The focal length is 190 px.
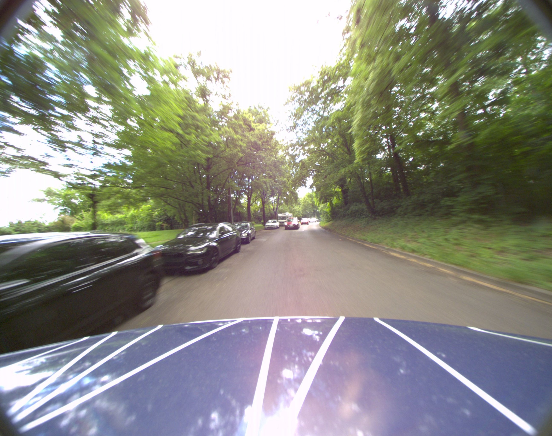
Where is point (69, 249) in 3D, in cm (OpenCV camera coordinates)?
(-268, 37, 250)

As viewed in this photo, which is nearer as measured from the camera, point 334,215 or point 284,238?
point 284,238

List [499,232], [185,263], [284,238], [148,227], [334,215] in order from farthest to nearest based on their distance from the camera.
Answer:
[148,227] → [334,215] → [284,238] → [499,232] → [185,263]

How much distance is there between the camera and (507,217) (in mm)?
8096

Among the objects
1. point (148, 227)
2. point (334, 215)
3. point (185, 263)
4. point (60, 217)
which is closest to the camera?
point (185, 263)

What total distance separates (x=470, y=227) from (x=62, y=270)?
11.0m

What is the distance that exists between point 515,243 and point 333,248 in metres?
5.80

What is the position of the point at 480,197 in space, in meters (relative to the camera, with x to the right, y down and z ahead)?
(7.48, -0.82, 7.12)

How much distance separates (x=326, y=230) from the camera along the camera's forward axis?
70.3ft

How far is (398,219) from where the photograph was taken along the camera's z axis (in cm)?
1295

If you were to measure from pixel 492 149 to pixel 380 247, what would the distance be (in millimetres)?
6526

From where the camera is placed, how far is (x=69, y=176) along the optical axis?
813 cm

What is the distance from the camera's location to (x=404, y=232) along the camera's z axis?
9.82 metres

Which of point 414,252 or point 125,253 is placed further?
point 414,252

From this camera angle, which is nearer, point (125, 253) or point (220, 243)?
point (125, 253)

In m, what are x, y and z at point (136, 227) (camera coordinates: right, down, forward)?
(-23.89, 1.25, 32.98)

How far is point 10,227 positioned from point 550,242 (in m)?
59.5

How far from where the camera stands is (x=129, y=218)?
115 ft

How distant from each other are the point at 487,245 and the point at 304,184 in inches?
795

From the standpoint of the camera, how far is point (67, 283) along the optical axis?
2333mm

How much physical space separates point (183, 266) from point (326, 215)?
3173 centimetres

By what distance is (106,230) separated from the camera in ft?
119

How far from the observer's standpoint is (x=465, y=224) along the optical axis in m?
7.72
